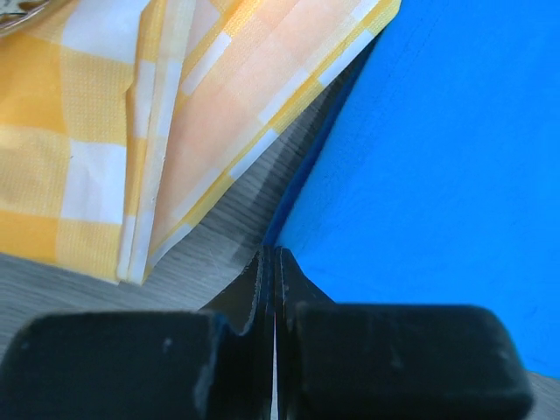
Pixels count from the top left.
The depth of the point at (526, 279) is 24 cm.
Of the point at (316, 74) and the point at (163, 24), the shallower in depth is the point at (163, 24).
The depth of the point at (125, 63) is 9 cm.
